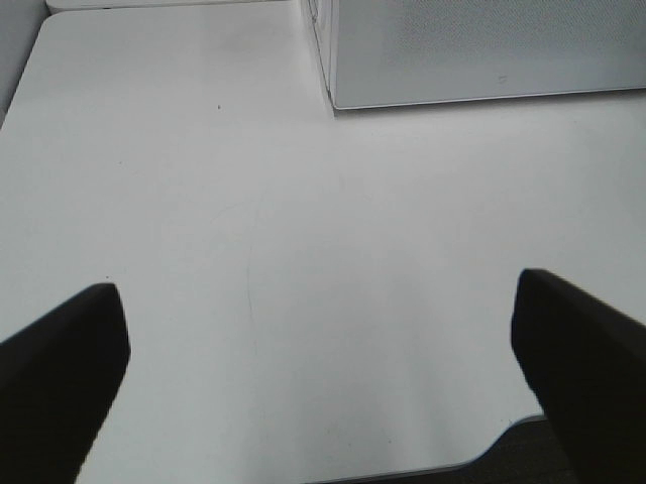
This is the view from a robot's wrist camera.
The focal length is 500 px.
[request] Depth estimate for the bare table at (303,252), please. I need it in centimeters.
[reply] ~43.1 centimetres
